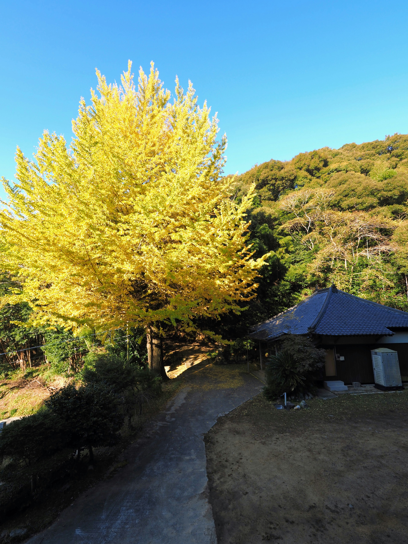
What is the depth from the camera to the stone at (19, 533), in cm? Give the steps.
Opposite edges: (9, 534), (27, 530)
Actual size parallel to the image plane ≈ 27.5 cm
Size in pixels = √((27 - 9)² + (534 - 530)²) = 18 px
Focal length ≈ 230 px
Distance from the camera = focal length · actual size / size in pixels = 230 · 27.5 / 18 = 351.4 cm
